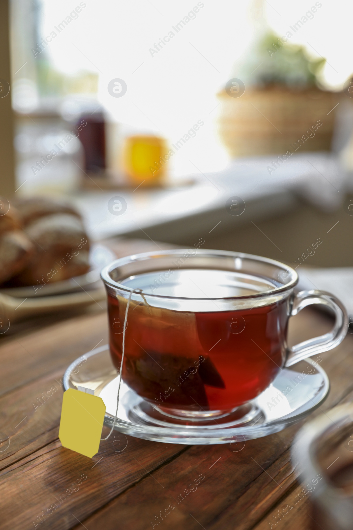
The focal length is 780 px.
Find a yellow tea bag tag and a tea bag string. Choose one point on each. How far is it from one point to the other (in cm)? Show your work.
Yellow tea bag tag: at (81, 422), depth ≈ 37.9 cm
Tea bag string: at (122, 354), depth ≈ 39.2 cm
Difference in the image plane ≈ 3.6 cm
Depth difference = 39.2 − 37.9 = 1.3 cm
Straight-line distance = √(difference in the image plane² + depth difference²) = √(3.6² + 1.3²) = 3.8 cm
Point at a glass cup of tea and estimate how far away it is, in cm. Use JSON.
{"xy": [207, 327], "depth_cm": 37.8}
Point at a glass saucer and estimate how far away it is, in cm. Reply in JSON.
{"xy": [222, 429], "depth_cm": 38.0}
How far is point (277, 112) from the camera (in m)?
1.572
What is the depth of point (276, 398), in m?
0.419
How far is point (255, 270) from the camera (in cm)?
44.1
